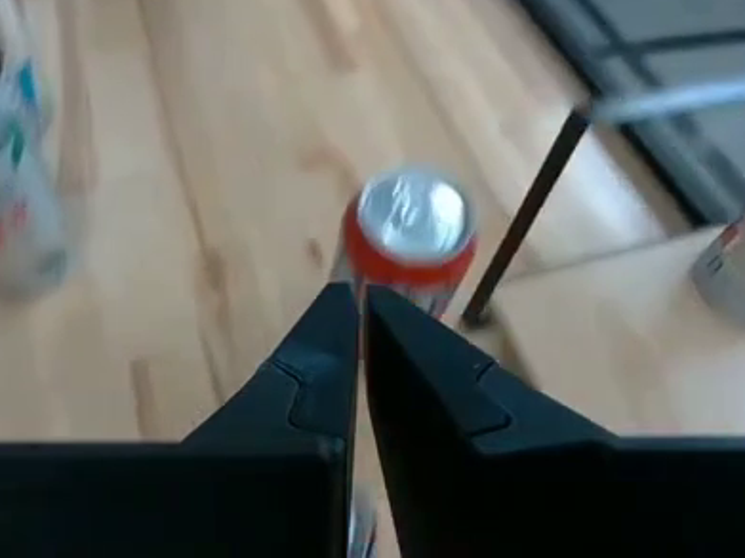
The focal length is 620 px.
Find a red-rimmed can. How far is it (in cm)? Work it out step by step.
Position in the image: (406, 252)
Edges: (346, 213), (472, 257)
Size in pixels = √((472 − 346)² + (257 − 213)²) = 133 px
True size ≈ 6.1 cm
Depth = focal length × true size / size in pixels = 620 × 6.1 / 133 = 28.4 cm
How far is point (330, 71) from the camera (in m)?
0.523
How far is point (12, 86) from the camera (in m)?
0.281
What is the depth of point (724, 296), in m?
0.349
